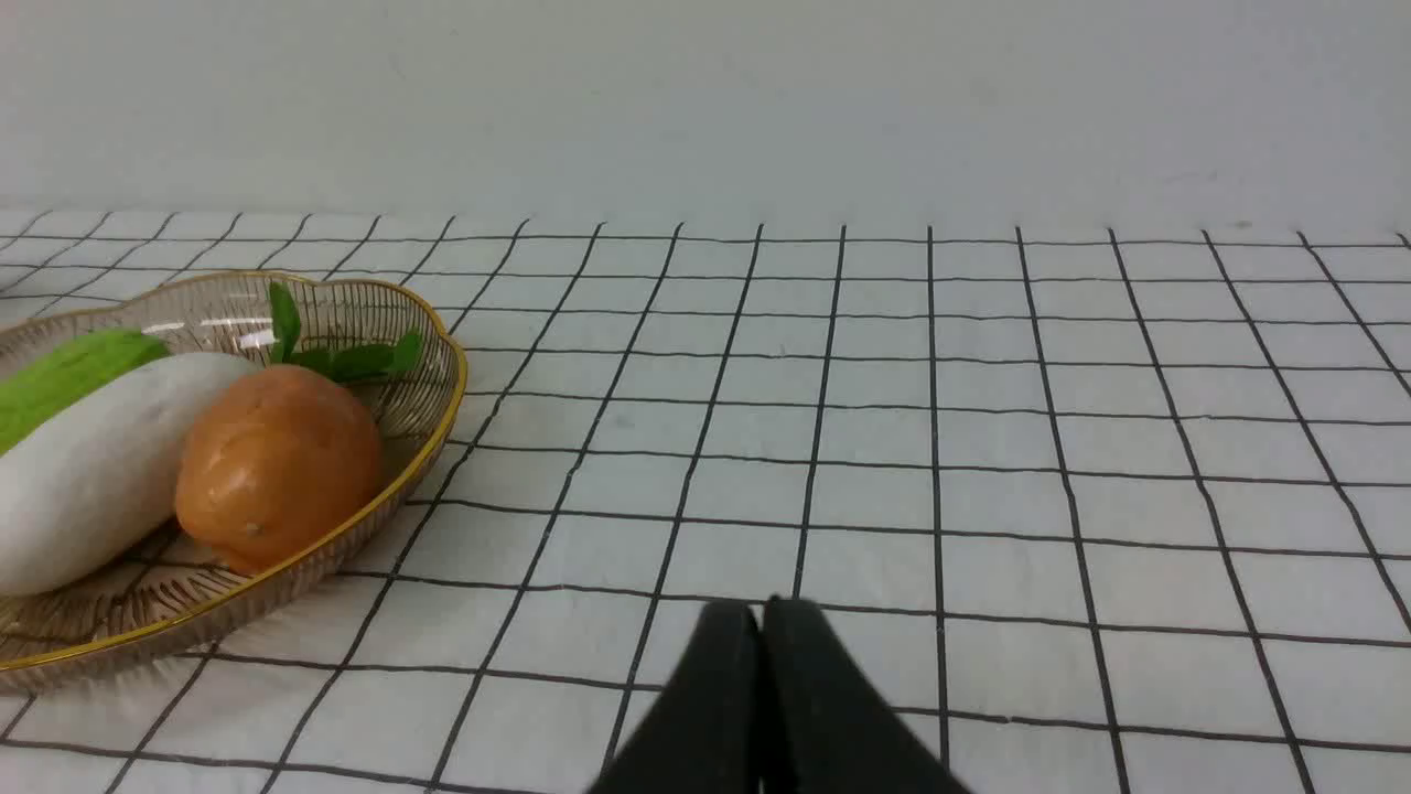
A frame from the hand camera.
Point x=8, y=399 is 4 cm above the tabletop.
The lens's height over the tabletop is 26 cm.
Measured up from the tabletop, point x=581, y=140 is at 5 cm.
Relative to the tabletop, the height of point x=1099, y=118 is 7 cm.
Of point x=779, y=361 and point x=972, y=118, point x=972, y=118 is higher.
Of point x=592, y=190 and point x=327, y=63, point x=327, y=63 is higher.
